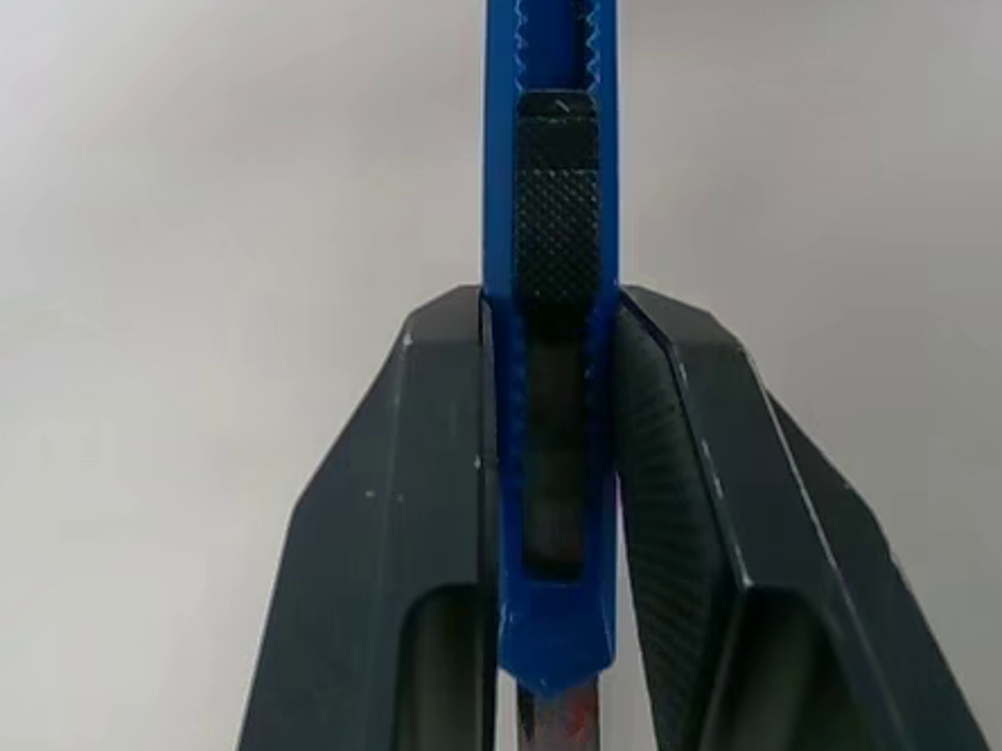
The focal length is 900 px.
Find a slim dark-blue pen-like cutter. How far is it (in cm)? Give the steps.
Pixel: (551, 52)
Endpoints: (484, 204), (617, 206)
Span in pixels = √((617 − 484)² + (206 − 204)²) = 133 px
Physical span ≈ 1.4 cm
Depth = focal length × physical span / span in pixels = 900 × 1.4 / 133 = 9.5 cm
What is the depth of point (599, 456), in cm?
9.0
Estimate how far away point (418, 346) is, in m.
0.080
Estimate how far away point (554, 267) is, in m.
0.090
